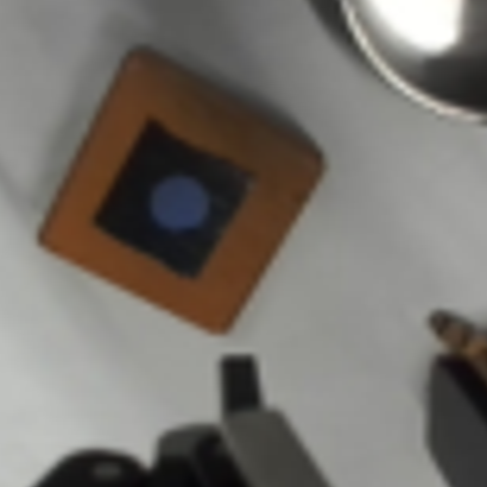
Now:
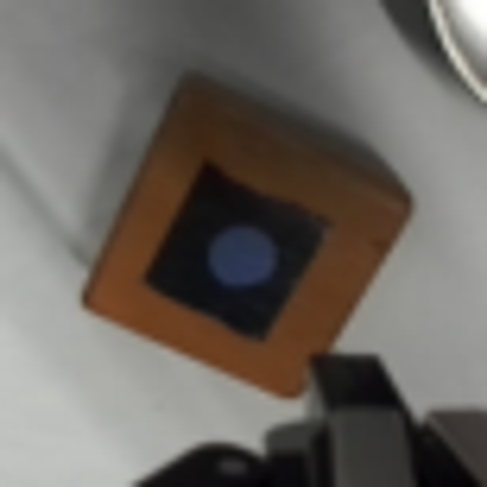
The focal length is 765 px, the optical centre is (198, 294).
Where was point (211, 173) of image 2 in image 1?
[154, 129]
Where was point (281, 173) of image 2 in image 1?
[212, 133]
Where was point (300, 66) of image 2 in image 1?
[233, 44]
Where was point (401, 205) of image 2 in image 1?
[314, 162]
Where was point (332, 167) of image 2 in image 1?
[256, 129]
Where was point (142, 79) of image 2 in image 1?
[95, 50]
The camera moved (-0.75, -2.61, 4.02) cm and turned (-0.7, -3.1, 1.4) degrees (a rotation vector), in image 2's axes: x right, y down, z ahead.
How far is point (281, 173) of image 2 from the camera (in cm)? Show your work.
Same point in image 1: (212, 133)
Lens distortion: small
Corrected for the turn = (212, 133) rotated by (0.7, 3.1, -1.4) degrees = (249, 122)
Disparity in y = 122 - 173 = -51 px
Pixels from centre = 122 - 294 = -172 px
Depth = (focal length * move down - pixels from centre * move ahead) / disparity = (765 * (-2.61) - (-172) * 4.02) / (-51) = (-1996.65 - (-691.44)) / (-51) = -1305.21 / (-51) = 25.6 cm
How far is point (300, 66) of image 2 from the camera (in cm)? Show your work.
Same point in image 1: (233, 44)
Lens distortion: small
Corrected for the turn = (233, 44) rotated by (0.7, 3.1, -1.4) degrees = (269, 31)
Disparity in y = 31 - 66 = -35 px
Pixels from centre = 31 - 294 = -263 px
Depth = (focal length * move down - pixels from centre * move ahead) / disparity = (765 * (-2.61) - (-263) * 4.02) / (-35) = (-1996.65 - (-1057.26)) / (-35) = -939.39 / (-35) = 26.8 cm
